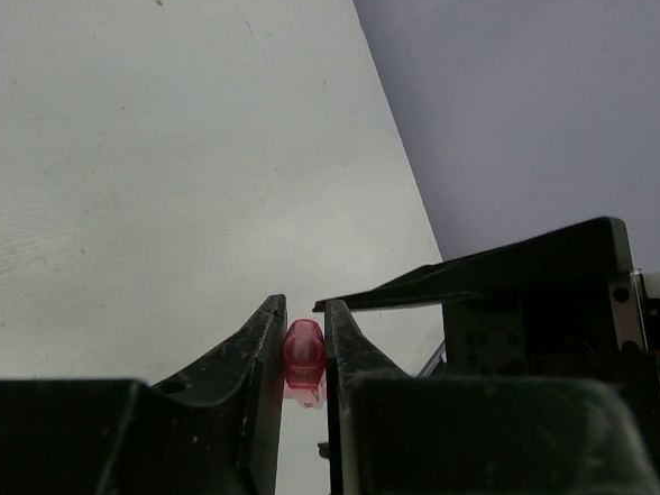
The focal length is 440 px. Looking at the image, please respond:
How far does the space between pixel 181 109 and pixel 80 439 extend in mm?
391

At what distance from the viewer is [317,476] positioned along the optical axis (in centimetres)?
41.2

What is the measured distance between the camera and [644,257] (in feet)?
2.11

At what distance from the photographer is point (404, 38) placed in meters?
0.72

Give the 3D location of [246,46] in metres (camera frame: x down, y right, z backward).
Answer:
(-0.212, -0.089, -0.468)

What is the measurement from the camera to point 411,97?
74.5cm

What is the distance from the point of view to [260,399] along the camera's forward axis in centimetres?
8.1

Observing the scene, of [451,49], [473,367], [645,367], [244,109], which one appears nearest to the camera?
[645,367]

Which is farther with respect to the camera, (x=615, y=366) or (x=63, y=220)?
(x=63, y=220)

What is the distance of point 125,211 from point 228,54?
0.698 feet

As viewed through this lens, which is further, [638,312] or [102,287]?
[102,287]

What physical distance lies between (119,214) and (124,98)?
95 millimetres

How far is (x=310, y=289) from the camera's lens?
0.46m

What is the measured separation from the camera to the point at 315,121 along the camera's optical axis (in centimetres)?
53.7

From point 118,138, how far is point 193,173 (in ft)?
0.22

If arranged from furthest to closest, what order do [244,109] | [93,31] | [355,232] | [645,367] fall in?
[355,232] > [244,109] > [93,31] > [645,367]

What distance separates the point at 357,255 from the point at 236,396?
483mm

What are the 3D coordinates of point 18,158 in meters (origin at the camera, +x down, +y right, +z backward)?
(-0.056, -0.196, -0.273)

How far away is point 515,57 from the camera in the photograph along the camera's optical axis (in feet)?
2.14

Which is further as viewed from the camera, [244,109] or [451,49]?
[451,49]

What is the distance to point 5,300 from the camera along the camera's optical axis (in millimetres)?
250

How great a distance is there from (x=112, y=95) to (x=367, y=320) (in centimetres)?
35.5

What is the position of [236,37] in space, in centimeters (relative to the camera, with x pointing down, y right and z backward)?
(-21.7, -9.7, -45.8)
